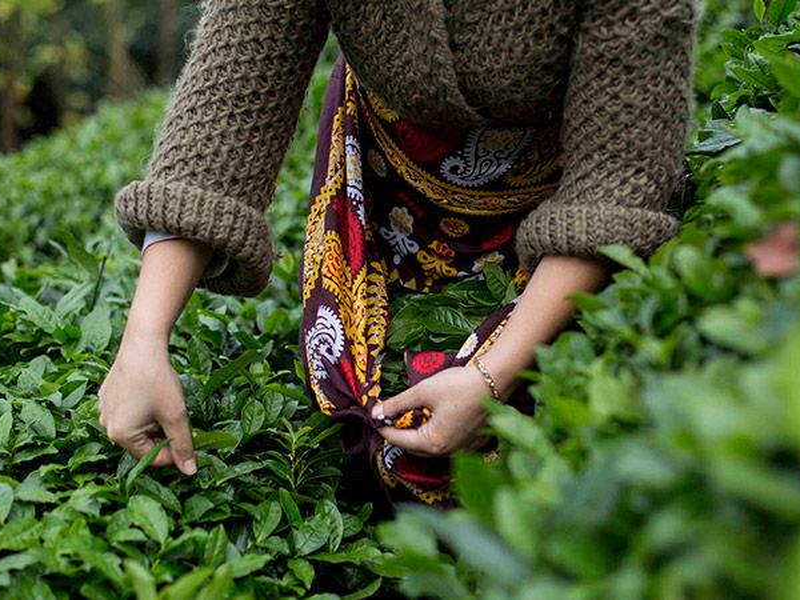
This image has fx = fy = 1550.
Query: Please tell me the depth of the knit sleeve cuff seen at (590, 230) as seen from the camera. (in metres) Digits only.
Result: 1.5
Query: Would you say point (340, 391) sits under 3 m away from the camera?
Result: yep
Query: Guess how far point (248, 54) is from the lens. (in metres) Digits only.
Result: 1.5
Query: Would you say point (124, 392) lies more than 0.6 m from where the camera is?
Result: yep
